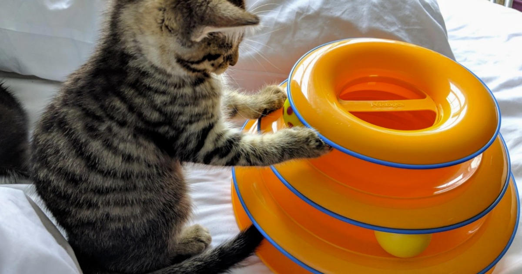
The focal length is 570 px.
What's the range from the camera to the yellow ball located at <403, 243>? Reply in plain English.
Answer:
The image puts the yellow ball located at <403, 243> at a depth of 16.7 inches.
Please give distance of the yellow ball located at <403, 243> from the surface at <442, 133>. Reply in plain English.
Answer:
The distance of the yellow ball located at <403, 243> from the surface at <442, 133> is about 3.4 inches.
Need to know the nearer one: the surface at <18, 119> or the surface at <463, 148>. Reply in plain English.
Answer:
Between the surface at <18, 119> and the surface at <463, 148>, the one more in the foreground is the surface at <463, 148>.
